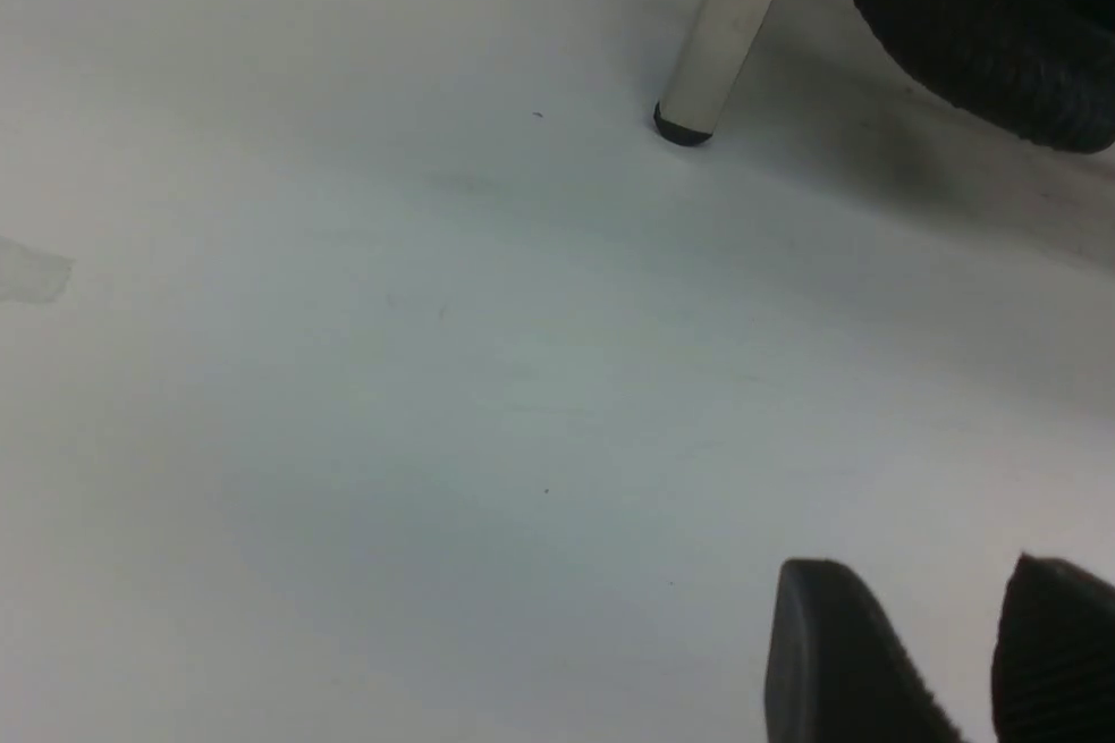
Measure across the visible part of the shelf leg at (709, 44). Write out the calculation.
Actual size ≈ 2.0 cm
Opposite edges: (686, 34), (744, 60)
Apparent size = √((744 - 686)² + (60 - 34)²) = 64 px
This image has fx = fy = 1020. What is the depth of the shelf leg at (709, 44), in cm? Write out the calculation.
Distance = focal length · actual size / apparent size = 1020 · 2.0 / 64 = 31.9 cm
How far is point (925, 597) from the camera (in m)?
0.255
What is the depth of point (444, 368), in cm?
25.6
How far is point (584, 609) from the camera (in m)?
0.223
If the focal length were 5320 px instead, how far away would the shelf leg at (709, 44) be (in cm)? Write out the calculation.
Distance = focal length · actual size / apparent size = 5320 · 2.0 / 64 = 166.2 cm
